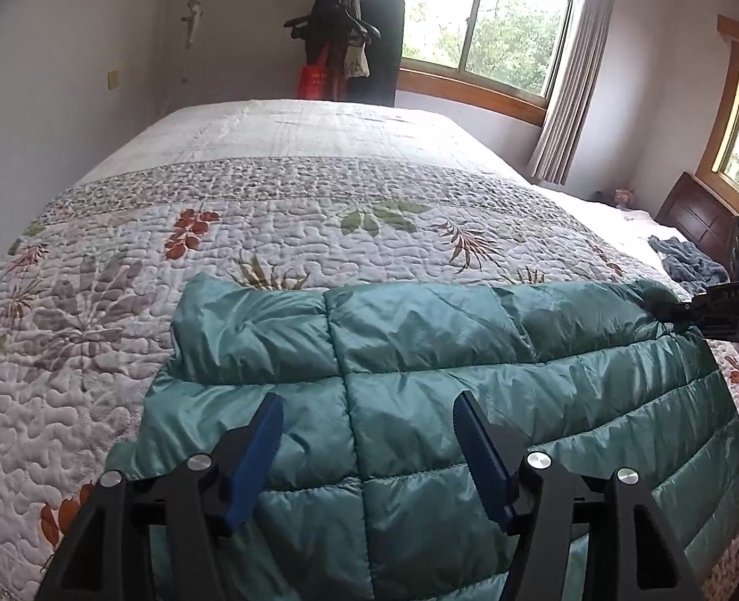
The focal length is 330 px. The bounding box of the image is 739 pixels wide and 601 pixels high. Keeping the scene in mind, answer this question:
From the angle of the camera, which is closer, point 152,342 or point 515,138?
point 152,342

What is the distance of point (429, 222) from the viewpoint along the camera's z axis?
39.3cm

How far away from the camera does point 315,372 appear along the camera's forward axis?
14.9 centimetres

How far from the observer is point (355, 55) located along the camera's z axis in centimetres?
121.1

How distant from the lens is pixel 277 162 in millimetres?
486

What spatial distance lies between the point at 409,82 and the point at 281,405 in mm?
1953

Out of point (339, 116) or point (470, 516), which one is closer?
point (470, 516)

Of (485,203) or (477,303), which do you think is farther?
(485,203)

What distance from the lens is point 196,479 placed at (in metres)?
0.065

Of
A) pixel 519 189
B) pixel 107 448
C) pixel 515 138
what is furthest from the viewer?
pixel 515 138

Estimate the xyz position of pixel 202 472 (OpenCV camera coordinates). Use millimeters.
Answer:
(-43, 44, 68)

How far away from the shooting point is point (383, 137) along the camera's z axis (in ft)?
2.238

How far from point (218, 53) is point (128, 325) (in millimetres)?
1735

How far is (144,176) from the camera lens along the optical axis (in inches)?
17.07

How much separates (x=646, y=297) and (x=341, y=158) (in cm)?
49.0

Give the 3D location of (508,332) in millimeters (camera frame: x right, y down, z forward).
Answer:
(84, 19, 186)

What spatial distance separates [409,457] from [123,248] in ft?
1.189

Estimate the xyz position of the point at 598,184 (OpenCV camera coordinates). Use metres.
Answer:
(1.838, -0.952, 2.043)

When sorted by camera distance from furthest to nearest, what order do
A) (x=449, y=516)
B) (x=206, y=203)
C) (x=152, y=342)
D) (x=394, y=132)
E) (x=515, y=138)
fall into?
(x=515, y=138) > (x=394, y=132) > (x=206, y=203) > (x=152, y=342) > (x=449, y=516)

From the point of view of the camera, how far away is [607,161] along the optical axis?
1899 mm

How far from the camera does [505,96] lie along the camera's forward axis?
1654mm

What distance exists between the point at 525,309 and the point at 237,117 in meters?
0.865

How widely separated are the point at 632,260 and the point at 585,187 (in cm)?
212.8
